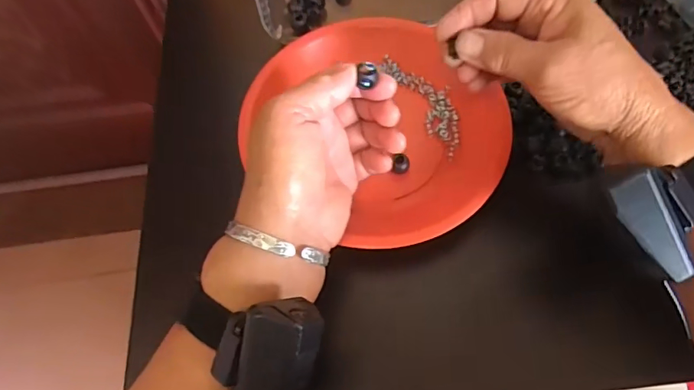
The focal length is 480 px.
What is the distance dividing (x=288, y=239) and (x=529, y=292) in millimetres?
221

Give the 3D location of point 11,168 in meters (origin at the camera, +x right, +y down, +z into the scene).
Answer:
(-0.877, -0.066, 1.363)

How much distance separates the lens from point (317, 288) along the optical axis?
0.285 m

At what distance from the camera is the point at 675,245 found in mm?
241

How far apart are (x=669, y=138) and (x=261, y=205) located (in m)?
0.222

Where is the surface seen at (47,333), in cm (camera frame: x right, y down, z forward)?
(-71.0, 33.1, 120.7)

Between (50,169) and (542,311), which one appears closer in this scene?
(542,311)

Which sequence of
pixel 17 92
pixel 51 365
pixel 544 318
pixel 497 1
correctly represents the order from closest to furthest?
1. pixel 497 1
2. pixel 544 318
3. pixel 17 92
4. pixel 51 365

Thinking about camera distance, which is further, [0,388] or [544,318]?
[0,388]

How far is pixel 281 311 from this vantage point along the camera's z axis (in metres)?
0.222

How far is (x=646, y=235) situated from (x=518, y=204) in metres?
0.146

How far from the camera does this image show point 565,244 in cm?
36.9

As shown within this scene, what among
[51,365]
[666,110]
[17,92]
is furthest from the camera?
[51,365]

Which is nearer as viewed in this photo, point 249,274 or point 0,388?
point 249,274

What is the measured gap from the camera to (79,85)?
1.059 meters

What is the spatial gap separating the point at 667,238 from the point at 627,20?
256 mm

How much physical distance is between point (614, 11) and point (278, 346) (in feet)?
1.334

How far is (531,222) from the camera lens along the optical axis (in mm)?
381

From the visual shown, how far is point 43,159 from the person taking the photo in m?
1.399

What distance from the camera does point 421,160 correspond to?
373 millimetres

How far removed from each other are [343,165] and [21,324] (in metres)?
1.187

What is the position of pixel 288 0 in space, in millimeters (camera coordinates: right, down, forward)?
(-49, -166, 430)

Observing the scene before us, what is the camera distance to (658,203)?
23.7 centimetres
